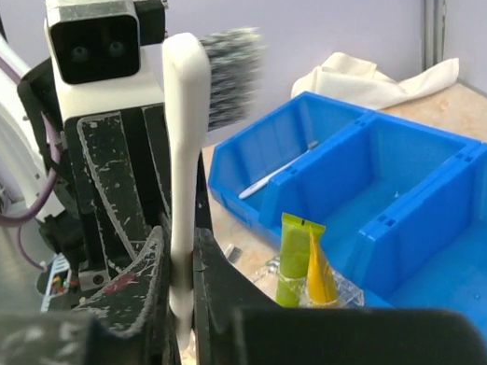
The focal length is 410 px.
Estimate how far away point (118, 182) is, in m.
0.193
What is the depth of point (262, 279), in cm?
55.9
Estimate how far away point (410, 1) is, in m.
0.821
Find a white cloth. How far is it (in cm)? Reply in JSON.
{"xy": [347, 78], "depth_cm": 76.9}
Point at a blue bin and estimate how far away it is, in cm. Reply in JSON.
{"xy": [479, 251], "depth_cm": 48.9}
